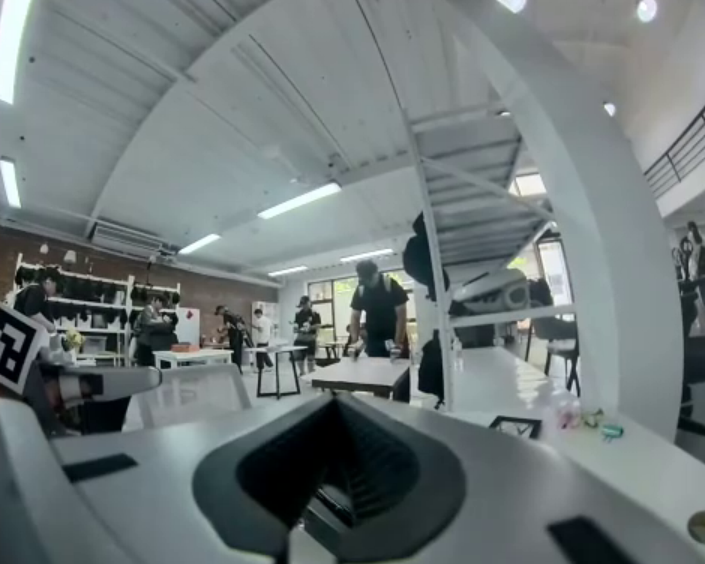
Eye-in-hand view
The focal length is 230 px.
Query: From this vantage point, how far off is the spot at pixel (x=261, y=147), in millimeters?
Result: 2087 mm
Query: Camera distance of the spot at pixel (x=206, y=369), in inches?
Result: 31.4 in
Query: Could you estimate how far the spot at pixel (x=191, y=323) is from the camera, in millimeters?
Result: 4031 mm
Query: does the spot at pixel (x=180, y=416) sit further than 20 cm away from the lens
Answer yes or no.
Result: yes
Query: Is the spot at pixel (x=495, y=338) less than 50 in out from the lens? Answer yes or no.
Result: no
